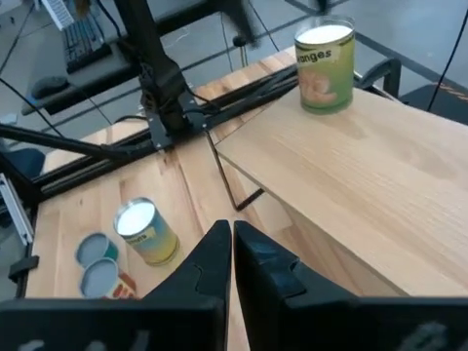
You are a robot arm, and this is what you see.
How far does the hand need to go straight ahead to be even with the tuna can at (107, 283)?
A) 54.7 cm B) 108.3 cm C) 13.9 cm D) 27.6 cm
D) 27.6 cm

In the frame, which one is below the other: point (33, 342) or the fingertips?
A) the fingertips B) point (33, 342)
B) point (33, 342)

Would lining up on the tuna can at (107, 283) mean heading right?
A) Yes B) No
B) No

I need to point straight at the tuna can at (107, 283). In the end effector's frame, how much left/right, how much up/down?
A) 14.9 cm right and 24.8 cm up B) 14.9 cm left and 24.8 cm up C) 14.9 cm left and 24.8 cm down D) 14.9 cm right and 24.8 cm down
C) 14.9 cm left and 24.8 cm down

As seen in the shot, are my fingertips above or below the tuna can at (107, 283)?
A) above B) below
A) above

